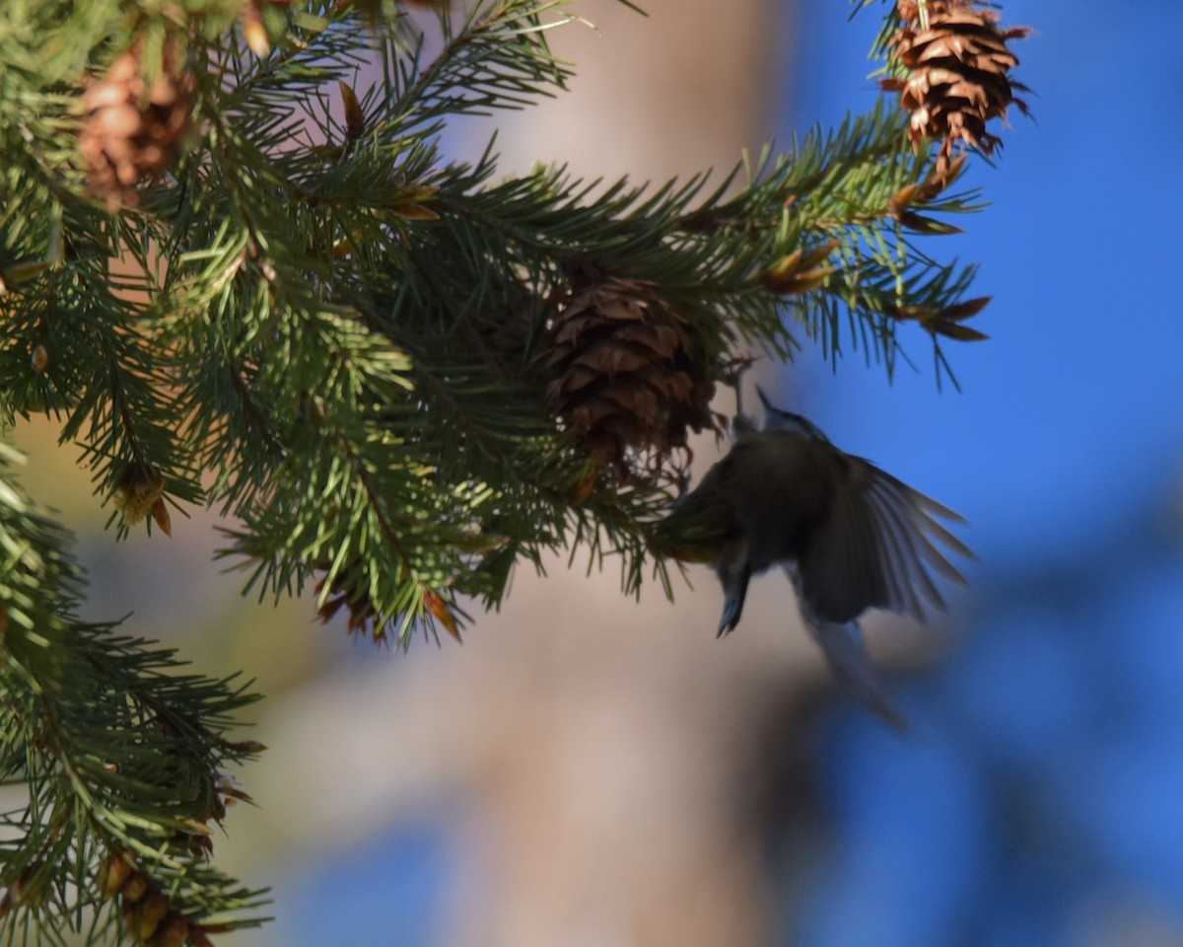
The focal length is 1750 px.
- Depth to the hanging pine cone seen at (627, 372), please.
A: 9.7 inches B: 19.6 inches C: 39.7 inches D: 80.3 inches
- B
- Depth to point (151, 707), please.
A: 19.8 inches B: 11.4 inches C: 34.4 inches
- A
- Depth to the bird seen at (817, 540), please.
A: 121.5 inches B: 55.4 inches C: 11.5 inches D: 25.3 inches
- D
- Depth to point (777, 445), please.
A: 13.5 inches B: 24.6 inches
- B
